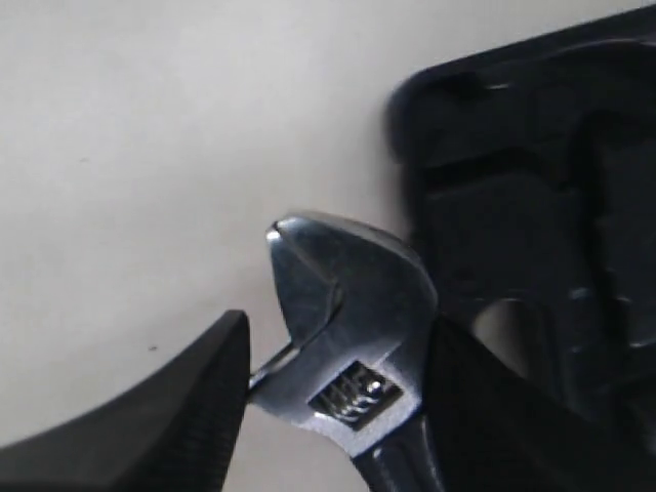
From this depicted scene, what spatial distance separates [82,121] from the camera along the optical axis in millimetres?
179

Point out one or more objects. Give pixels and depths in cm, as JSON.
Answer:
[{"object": "black toolbox", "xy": [533, 185], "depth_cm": 17.7}, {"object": "silver adjustable wrench", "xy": [349, 309], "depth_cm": 11.5}]

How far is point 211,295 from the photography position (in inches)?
7.87

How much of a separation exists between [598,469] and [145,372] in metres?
0.179

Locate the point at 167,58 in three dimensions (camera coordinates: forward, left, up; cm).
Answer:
(17.9, 5.6, 5.9)

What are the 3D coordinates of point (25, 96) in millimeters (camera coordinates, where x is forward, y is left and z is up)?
(175, 104, 44)

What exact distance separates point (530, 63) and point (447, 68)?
2.9 cm

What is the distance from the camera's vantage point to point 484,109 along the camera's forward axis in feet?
0.585

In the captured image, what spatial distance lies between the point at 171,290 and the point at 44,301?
1.81 inches

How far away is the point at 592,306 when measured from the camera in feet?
0.653

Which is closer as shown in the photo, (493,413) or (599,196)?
(493,413)

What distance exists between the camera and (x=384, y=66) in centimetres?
18.9

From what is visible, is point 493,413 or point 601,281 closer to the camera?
point 493,413

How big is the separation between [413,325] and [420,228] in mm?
64

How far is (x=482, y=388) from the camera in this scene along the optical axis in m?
0.085

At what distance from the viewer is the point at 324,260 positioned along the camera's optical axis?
11.4 cm

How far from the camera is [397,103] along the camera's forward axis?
6.66 inches

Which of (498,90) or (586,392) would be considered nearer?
(498,90)
